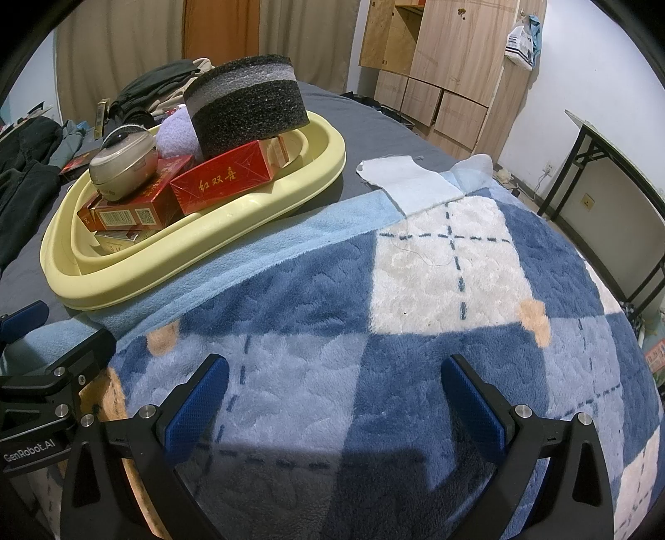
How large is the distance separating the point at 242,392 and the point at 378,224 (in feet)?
0.417

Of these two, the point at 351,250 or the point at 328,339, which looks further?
the point at 351,250

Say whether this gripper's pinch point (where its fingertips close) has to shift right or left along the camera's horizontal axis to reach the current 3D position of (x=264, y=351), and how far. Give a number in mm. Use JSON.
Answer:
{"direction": "left", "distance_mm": 34}

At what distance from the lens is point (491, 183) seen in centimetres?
20.9

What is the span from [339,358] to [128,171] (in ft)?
0.510

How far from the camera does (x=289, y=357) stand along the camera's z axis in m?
0.111

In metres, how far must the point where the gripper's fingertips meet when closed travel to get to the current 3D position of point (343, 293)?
0.031

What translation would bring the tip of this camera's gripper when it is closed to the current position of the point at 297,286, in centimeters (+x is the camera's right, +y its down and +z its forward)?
(-2.1, -3.5, 0.1)

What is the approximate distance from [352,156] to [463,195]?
10.8 centimetres

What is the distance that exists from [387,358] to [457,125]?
1737 mm

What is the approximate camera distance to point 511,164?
4.588 ft

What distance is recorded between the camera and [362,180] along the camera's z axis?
7.69 inches

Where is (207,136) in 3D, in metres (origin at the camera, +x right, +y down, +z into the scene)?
(-0.069, -0.079, 0.109)

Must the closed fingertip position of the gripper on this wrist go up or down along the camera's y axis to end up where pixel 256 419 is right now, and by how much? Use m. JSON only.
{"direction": "down", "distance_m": 0.020}

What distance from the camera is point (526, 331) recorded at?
0.119 m

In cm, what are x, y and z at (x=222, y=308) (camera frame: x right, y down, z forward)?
(-5.7, 1.2, 11.9)

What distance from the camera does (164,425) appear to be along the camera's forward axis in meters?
0.056

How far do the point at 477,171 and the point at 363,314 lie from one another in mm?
189

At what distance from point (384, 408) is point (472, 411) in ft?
0.121

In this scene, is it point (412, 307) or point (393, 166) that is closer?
point (412, 307)

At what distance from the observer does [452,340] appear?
118mm

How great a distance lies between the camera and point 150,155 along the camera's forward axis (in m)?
0.111

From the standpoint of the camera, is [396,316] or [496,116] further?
[496,116]

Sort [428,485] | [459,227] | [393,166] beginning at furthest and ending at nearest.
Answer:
[393,166], [459,227], [428,485]

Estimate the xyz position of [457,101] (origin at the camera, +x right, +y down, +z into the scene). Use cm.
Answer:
(75.5, -113.7, 119.0)

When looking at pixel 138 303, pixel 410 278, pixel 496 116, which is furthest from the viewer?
pixel 496 116

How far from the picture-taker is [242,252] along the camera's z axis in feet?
0.427
